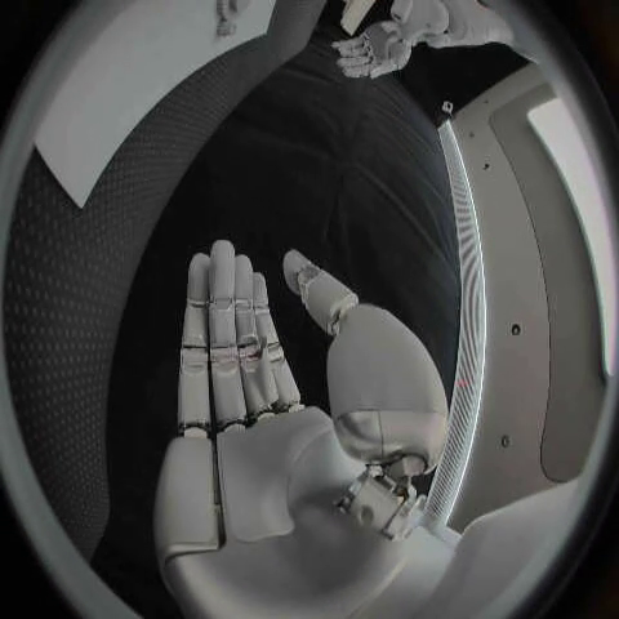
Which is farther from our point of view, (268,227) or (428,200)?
(428,200)

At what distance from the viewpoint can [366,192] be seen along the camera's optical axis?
2.765 feet

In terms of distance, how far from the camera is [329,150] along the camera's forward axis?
30.28 inches

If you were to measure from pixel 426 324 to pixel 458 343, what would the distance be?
58.2cm

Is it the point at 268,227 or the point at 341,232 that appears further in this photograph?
the point at 341,232

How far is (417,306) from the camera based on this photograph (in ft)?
3.016

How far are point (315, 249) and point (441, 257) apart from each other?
3.643 feet

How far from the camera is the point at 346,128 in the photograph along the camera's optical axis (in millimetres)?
839

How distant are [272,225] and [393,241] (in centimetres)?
68.2

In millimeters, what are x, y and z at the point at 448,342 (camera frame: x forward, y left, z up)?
(1048, -1087, -203)

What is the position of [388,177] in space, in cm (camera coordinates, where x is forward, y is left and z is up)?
(93.3, -54.6, 69.0)

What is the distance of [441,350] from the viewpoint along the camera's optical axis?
39.60 inches

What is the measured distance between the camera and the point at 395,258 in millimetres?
876

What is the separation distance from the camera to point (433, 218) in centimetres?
110.8

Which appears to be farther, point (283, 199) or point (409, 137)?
point (409, 137)

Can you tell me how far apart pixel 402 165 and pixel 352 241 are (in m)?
0.843

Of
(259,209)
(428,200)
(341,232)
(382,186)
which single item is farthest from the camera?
(428,200)

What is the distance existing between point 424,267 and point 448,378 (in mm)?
723

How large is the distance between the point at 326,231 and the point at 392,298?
0.445 m

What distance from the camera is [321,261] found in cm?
70.5

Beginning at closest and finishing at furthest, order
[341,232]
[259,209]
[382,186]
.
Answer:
1. [259,209]
2. [341,232]
3. [382,186]

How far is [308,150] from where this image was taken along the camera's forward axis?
28.24 inches

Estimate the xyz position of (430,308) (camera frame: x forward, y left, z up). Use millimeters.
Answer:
(971, -822, 2)
